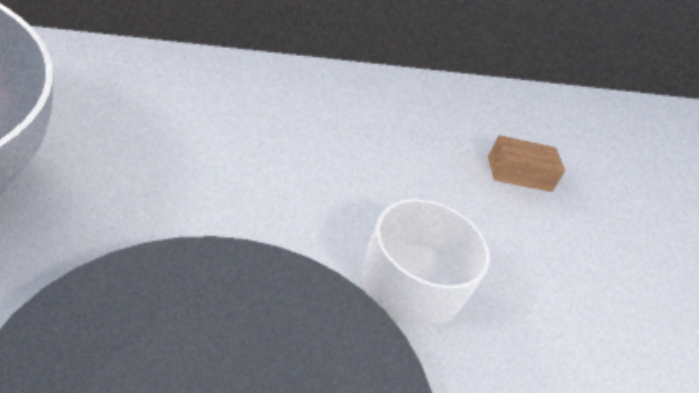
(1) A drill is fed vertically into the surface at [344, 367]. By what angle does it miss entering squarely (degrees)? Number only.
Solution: 20
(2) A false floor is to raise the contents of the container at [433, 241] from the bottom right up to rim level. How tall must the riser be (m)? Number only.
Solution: 0.038
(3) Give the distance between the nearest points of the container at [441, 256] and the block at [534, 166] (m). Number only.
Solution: 0.115
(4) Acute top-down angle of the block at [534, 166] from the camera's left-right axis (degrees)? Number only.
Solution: 1
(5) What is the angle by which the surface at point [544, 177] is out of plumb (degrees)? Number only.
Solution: 0
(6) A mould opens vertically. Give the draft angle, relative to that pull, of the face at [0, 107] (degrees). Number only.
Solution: 44
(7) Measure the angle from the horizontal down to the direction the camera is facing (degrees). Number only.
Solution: 41
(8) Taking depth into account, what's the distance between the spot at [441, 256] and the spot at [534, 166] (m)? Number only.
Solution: 0.137
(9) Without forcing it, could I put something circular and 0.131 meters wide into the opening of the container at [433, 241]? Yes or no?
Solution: No.
